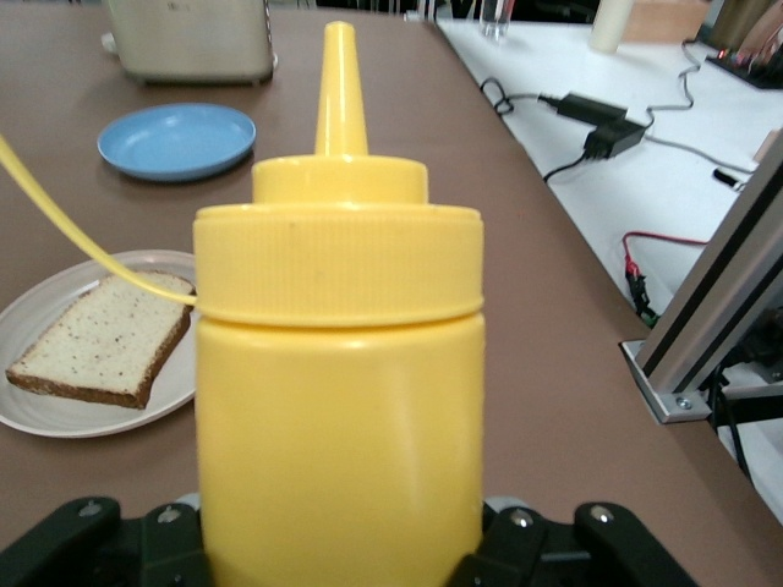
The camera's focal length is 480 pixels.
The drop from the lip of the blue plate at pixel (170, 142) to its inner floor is 2 cm.
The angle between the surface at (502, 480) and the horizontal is 0 deg.
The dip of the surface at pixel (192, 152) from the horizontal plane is 2 deg.
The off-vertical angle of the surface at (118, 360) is 87 deg.
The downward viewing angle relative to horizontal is 43 deg.
